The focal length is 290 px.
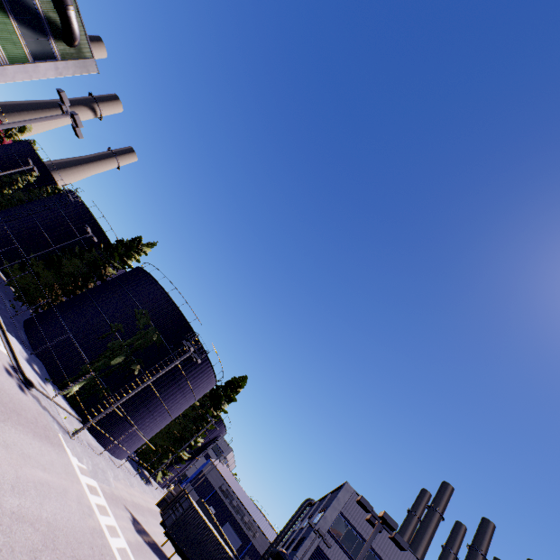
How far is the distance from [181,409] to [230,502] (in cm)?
4589

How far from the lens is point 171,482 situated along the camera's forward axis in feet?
146

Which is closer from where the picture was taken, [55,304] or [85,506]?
[85,506]

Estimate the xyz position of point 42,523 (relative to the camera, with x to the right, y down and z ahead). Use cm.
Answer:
(-942, 963, 1126)

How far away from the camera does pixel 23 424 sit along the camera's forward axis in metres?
15.2

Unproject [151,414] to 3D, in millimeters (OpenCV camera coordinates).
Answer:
(-13266, 13723, 29255)

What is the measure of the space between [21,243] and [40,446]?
3159 centimetres

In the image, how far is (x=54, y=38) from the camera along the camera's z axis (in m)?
20.7

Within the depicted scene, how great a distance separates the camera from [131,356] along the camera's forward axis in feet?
90.5

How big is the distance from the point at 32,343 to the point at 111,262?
14.1 m

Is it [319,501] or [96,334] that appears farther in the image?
[319,501]

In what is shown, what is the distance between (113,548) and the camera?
15.6 metres

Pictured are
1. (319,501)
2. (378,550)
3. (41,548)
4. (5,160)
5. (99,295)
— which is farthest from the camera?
(5,160)

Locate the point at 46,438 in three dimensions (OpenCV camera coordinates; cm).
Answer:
(-1366, 925, 1665)

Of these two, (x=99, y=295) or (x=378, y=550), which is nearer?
(x=378, y=550)

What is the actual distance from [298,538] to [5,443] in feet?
103

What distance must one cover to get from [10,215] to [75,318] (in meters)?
21.1

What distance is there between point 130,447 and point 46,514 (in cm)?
2004

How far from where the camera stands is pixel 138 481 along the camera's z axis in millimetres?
31710

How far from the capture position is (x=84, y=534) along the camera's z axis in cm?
1370

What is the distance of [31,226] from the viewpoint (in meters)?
37.2

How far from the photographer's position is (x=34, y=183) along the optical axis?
4917 cm

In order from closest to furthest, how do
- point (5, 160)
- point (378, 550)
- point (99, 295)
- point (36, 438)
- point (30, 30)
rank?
point (36, 438) → point (30, 30) → point (378, 550) → point (99, 295) → point (5, 160)
